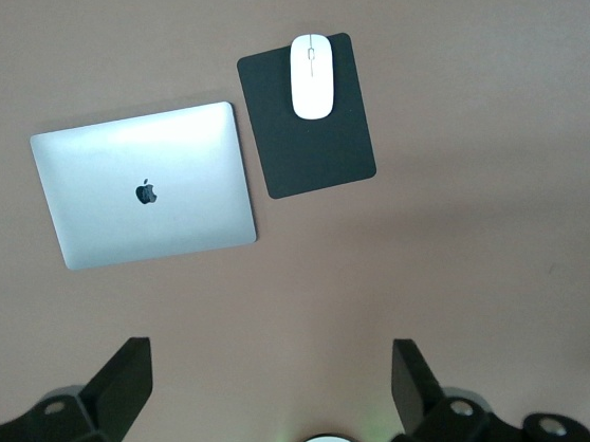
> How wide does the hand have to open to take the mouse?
0.058 meters or so.
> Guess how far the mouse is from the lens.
Around 0.555 meters.
